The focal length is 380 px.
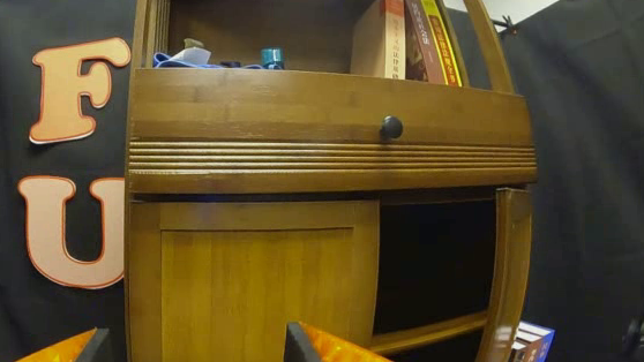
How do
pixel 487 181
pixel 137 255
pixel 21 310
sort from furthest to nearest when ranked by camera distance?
1. pixel 21 310
2. pixel 487 181
3. pixel 137 255

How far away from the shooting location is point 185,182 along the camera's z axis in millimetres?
336

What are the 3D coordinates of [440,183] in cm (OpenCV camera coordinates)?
(14.8, 0.5, 44.1)

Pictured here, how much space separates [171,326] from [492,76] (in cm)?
65.3

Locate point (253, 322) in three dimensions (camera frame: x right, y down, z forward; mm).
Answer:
(-63, 172, 364)

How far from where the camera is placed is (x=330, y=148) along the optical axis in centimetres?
39.7

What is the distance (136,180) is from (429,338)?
1.471 feet

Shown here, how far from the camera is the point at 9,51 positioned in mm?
660

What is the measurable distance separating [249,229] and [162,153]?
125 millimetres

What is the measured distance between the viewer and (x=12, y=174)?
0.626m

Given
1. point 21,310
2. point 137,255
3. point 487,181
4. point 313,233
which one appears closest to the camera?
point 137,255

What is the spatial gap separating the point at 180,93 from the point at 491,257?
1.803 ft

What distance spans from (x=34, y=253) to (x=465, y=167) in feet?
2.801

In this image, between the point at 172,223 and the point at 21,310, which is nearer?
the point at 172,223

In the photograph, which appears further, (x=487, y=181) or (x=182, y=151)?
(x=487, y=181)

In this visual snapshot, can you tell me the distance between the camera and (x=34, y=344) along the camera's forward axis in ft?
2.035

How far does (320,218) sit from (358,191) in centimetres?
5.5

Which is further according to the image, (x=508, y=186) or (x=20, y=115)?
(x=20, y=115)

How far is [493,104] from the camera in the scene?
19.55 inches

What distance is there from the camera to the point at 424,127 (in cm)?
44.5

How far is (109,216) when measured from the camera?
675mm

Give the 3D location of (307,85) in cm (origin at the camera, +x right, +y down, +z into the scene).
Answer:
(-1.2, -11.9, 40.1)

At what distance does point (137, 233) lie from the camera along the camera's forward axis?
1.065 ft
